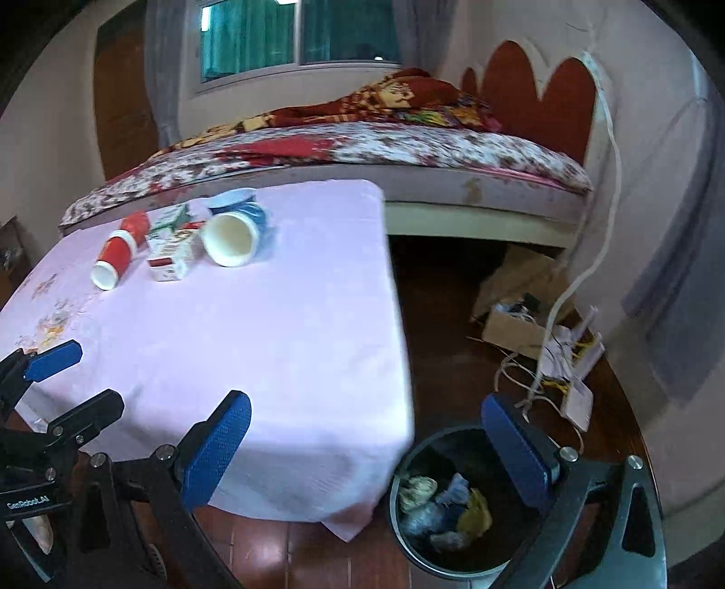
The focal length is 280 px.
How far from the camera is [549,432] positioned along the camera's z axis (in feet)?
1.850

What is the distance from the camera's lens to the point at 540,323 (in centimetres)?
77.5

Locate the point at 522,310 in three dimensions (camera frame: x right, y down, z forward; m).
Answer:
(0.534, -0.007, 0.842)

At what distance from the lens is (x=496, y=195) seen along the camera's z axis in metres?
0.645

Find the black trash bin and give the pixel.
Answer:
(410, 457)

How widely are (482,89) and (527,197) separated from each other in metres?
1.113

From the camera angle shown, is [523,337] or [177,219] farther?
[523,337]

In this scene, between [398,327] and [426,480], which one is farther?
[426,480]

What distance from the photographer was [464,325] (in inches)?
33.67

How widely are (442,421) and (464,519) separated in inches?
10.30

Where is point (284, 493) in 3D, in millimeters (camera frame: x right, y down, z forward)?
(-92, 206, 259)

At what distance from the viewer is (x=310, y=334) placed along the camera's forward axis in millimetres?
232

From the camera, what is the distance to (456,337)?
32.22 inches

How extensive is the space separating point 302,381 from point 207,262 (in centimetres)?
24.4

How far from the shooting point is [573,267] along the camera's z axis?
80.0cm

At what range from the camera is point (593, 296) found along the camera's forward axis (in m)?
0.705

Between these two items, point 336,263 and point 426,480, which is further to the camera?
point 426,480

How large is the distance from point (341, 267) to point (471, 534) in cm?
51.9
